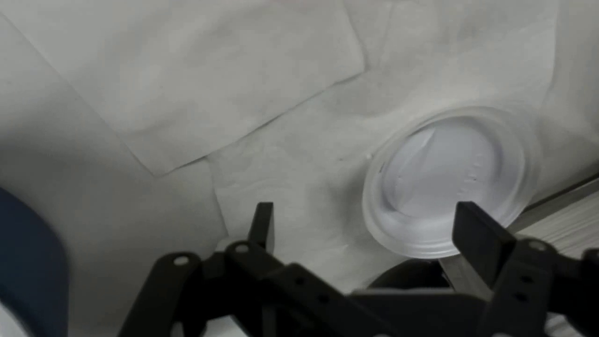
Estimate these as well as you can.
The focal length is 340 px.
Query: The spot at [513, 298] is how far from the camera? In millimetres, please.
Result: 85 mm
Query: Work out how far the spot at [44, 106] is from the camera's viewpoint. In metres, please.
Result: 0.16 m
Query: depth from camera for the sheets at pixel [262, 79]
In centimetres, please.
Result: 16 cm
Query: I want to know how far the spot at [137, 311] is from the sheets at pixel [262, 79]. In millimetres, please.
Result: 108 mm
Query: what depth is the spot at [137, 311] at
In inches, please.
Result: 3 in
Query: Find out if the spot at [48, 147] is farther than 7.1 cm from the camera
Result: yes
